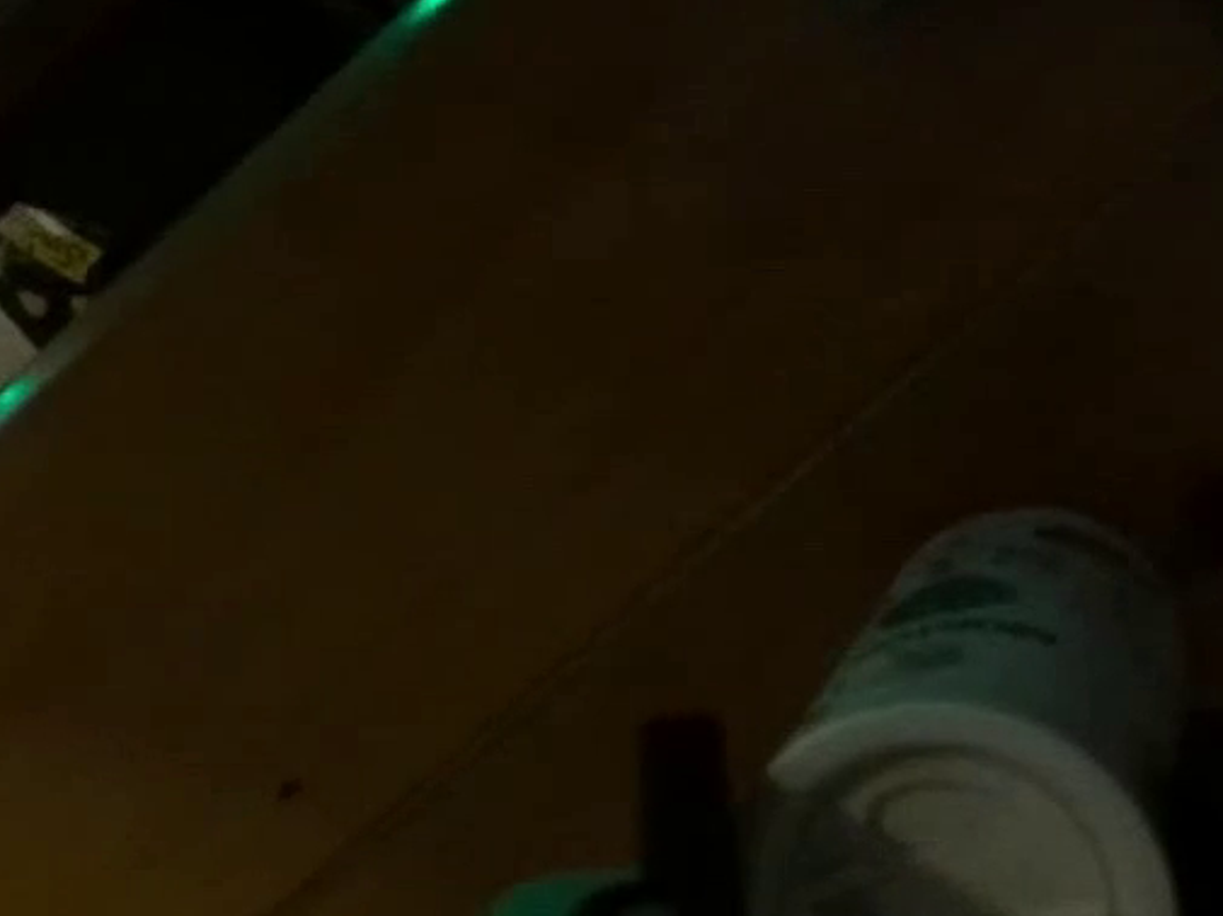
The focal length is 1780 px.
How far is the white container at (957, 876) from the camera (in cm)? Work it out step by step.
Actual size ≈ 3.3 cm
Edge pixels: (769, 819), (1149, 822)
Apparent size = √((1149 − 769)² + (822 − 819)²) = 380 px
Distance = focal length × actual size ÷ apparent size = 1780 × 3.3 ÷ 380 = 15.5 cm
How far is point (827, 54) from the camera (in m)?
0.237
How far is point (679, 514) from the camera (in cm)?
24.7
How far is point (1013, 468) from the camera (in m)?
0.241
